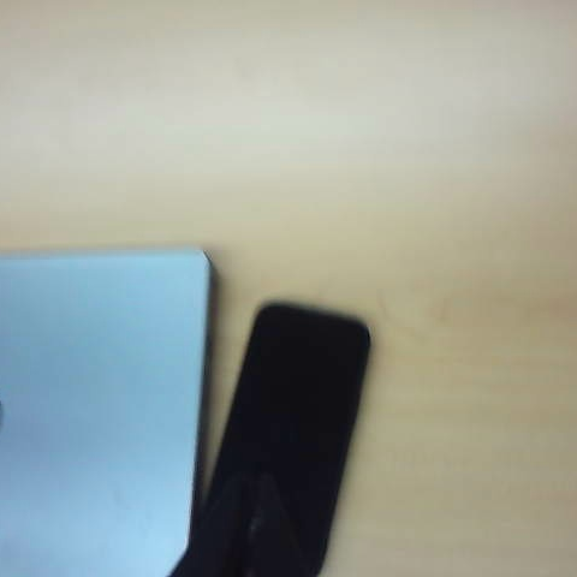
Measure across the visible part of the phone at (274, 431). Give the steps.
Actual size ~ 7.8 cm
Endpoints: (229, 421), (346, 448)
Apparent size = sqrt((346 - 229)**2 + (448 - 421)**2) = 120 px
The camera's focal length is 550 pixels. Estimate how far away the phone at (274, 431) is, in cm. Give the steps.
Distance from the camera = focal length * actual size / apparent size = 550 * 7.8 / 120 = 35.8 cm
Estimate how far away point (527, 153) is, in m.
0.375
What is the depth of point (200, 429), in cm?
35.3
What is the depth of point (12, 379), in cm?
38.1
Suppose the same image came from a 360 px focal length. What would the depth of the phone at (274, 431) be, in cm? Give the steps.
Distance from the camera = focal length * actual size / apparent size = 360 * 7.8 / 120 = 23.4 cm
